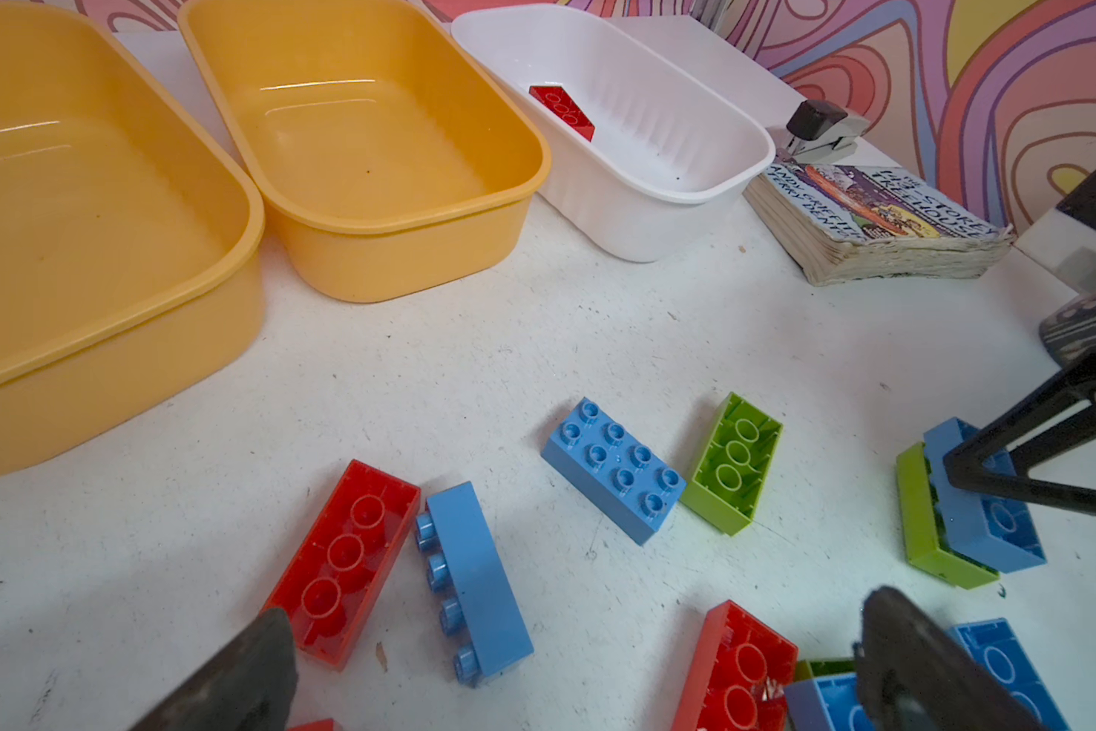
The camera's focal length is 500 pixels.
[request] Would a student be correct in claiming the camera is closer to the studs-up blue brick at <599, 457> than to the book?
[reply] Yes
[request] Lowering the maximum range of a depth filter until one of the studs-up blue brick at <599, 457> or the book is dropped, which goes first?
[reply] The book
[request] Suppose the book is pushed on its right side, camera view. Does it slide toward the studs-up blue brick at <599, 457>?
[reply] Yes
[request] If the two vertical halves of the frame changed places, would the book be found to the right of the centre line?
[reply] No
